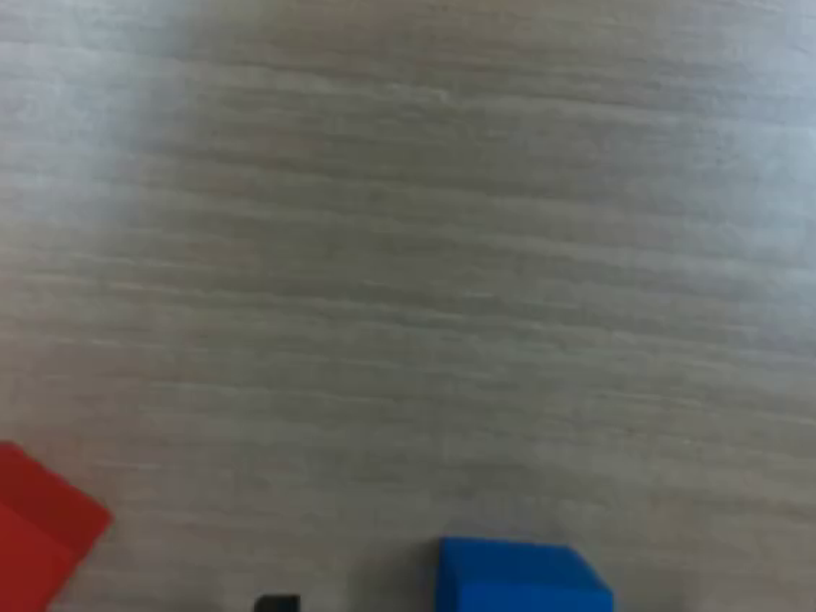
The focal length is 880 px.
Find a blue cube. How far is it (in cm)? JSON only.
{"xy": [511, 599], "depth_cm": 14.6}
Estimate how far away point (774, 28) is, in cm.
17.0
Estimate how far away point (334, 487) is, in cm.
17.0
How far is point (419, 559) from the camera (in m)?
0.171
